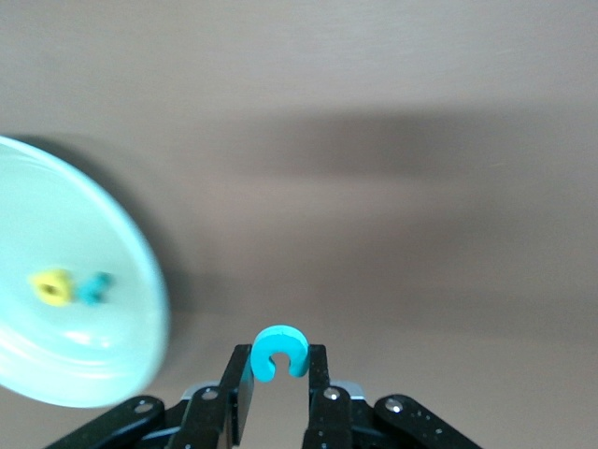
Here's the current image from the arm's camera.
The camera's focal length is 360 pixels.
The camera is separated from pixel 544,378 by 21.0 cm.
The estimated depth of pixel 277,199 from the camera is 20.2 cm.
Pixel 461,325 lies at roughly 20.9 cm from the camera.
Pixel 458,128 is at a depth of 17.1 cm.
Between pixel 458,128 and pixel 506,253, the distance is 7.1 cm.
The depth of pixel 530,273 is 18.9 cm.
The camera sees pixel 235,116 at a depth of 19.0 cm.
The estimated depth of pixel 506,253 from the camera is 18.8 cm.
